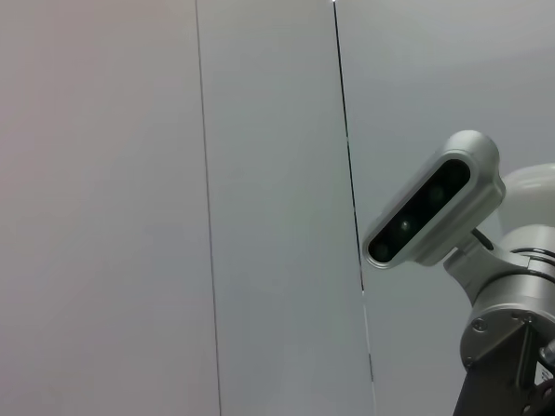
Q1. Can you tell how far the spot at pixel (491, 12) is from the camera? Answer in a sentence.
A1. From the viewpoint of this photo, the spot at pixel (491, 12) is 870 millimetres away.

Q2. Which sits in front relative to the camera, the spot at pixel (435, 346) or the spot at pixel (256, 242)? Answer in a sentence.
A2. Of the spot at pixel (435, 346) and the spot at pixel (256, 242), the one in front from the camera's view is the spot at pixel (256, 242).

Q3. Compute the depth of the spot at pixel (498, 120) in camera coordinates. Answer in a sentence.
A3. From the look of it, the spot at pixel (498, 120) is 860 millimetres from the camera.

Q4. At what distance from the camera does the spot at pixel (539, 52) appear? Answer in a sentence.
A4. The distance between the lens and the spot at pixel (539, 52) is 838 millimetres.

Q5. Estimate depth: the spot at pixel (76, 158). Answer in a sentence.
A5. From the viewpoint of this photo, the spot at pixel (76, 158) is 512 millimetres away.

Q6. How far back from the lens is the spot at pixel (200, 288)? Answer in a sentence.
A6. The distance between the camera and the spot at pixel (200, 288) comes out to 621 millimetres.

